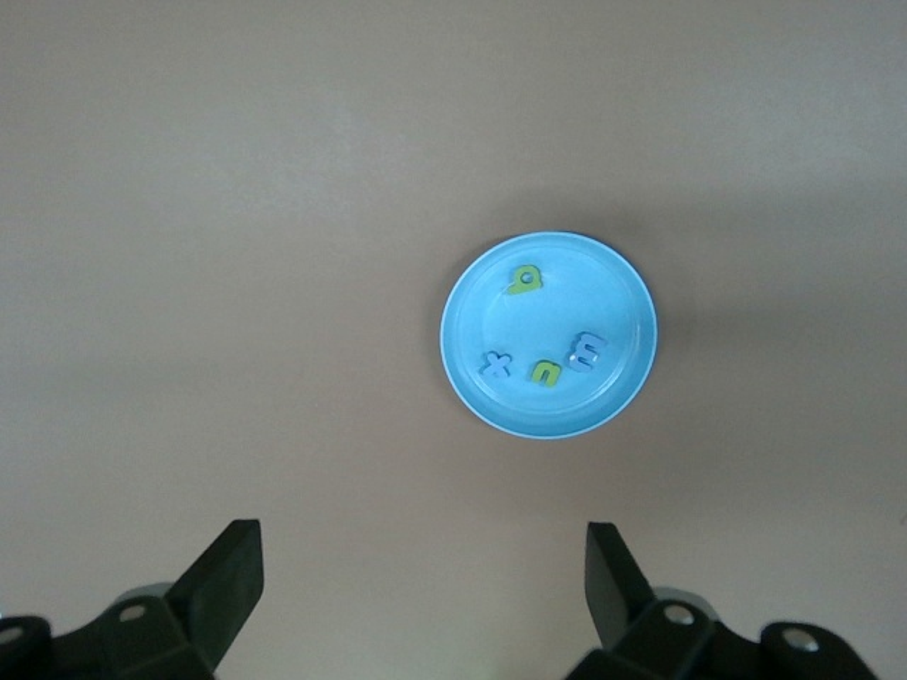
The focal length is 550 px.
(1) For my lab report, what is the width of the sky blue plate, in centimetres? Number only.
Solution: 19.9
